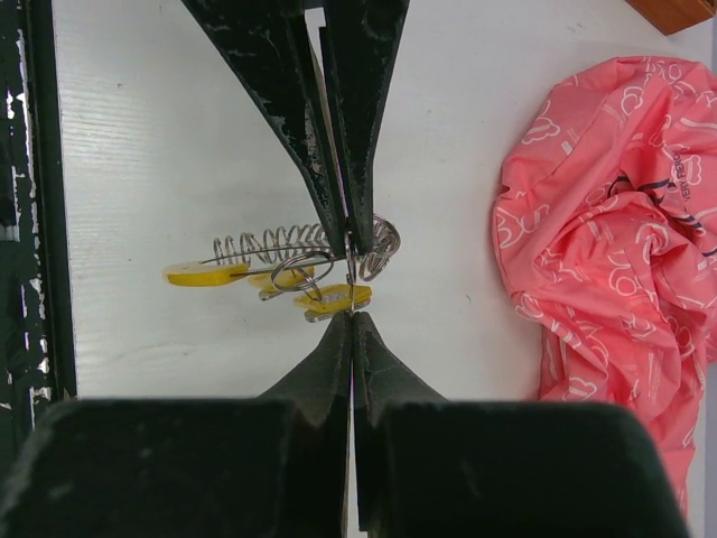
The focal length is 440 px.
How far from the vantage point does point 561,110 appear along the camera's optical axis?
384 mm

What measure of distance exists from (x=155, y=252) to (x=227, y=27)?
232mm

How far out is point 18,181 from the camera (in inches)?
9.94

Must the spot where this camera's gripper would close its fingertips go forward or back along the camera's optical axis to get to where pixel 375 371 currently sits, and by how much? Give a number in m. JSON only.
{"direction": "back", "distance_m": 0.057}

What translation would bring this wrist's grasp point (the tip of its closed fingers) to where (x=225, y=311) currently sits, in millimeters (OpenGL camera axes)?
(-91, -12, -157)

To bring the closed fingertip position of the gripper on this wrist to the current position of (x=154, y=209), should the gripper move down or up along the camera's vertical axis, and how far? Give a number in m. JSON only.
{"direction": "up", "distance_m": 0.057}

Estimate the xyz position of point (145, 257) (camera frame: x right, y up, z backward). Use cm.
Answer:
(-13.9, 0.9, -28.4)

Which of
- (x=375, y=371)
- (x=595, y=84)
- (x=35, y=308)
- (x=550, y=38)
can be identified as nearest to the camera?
(x=375, y=371)

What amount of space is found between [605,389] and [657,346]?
8.6cm

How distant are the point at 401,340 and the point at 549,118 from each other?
0.236 m

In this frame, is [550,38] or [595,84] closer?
[595,84]

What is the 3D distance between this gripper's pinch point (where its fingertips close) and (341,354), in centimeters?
4.7

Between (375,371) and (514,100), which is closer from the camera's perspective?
(375,371)

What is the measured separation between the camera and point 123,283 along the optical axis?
0.279 meters

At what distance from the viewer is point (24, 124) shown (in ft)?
0.828

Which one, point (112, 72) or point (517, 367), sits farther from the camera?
point (517, 367)

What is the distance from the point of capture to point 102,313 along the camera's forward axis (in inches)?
10.81

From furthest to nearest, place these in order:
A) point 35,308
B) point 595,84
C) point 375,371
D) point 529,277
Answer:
point 595,84
point 529,277
point 35,308
point 375,371

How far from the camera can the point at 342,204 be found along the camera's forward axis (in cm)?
12.8

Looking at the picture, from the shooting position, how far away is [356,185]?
0.394 feet

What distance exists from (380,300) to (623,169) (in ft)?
1.013

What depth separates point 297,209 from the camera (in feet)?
1.067

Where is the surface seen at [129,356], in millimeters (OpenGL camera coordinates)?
(-149, -56, -282)

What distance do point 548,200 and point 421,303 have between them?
146mm

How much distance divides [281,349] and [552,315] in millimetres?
237

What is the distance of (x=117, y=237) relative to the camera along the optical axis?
27.6 centimetres

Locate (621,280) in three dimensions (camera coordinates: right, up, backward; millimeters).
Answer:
(240, -9, -397)
